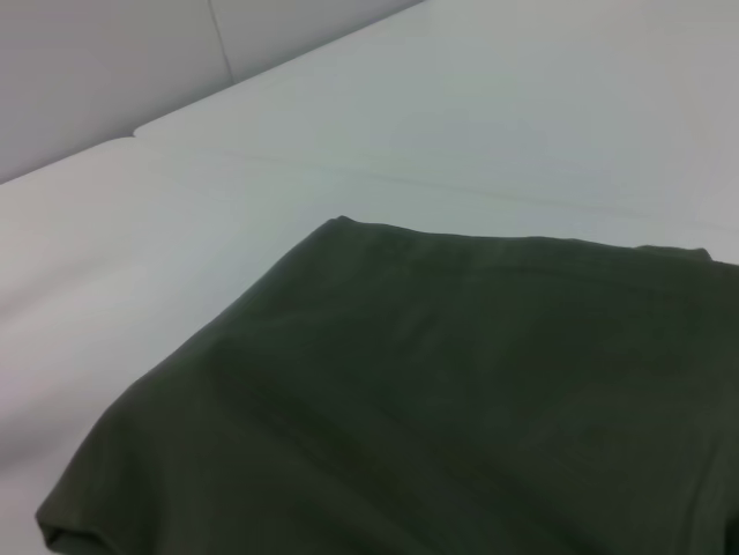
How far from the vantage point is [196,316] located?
1.401ft

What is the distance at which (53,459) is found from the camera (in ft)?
1.104

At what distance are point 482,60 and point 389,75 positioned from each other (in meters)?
0.109

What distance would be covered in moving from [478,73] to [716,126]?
0.994ft

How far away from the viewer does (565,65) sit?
0.717 meters

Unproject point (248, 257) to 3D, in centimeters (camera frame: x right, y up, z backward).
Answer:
(-8.8, 1.5, -48.4)

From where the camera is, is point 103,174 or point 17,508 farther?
point 103,174

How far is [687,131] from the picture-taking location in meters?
0.514

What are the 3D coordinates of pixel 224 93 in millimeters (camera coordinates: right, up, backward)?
(-202, 248, -935)

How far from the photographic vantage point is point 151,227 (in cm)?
57.6

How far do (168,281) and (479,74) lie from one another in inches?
17.24

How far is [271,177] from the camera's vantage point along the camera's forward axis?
0.617 m

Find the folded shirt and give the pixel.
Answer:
(462,394)

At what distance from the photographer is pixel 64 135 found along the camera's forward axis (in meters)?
0.824

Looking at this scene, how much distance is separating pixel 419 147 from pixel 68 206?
0.337 m

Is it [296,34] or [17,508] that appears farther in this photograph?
[296,34]

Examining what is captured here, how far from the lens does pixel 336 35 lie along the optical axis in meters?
1.083

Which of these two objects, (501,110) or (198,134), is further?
(198,134)
